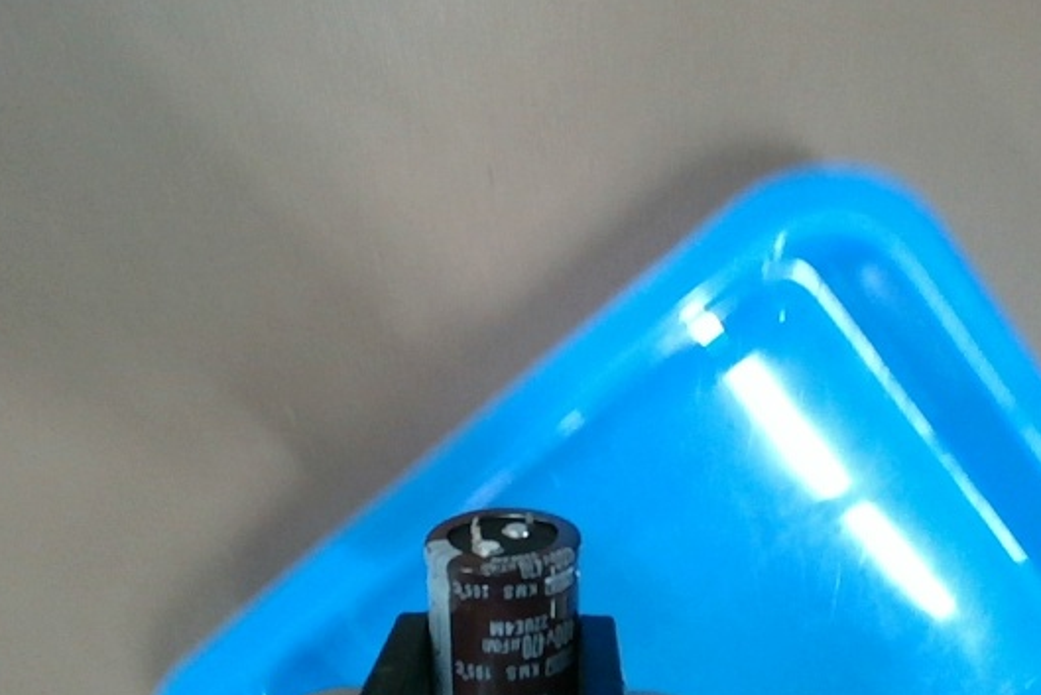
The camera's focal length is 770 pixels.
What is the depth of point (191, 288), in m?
0.21
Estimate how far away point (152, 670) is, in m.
0.24
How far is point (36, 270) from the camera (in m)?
0.21
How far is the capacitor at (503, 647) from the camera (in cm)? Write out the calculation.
Physical size ≈ 2.6 cm
Edge pixels: (431, 647), (577, 647)
Size in the image = 577 - 431 = 146 px
Depth = focal length · physical size / size in the image = 770 · 2.6 / 146 = 13.7 cm
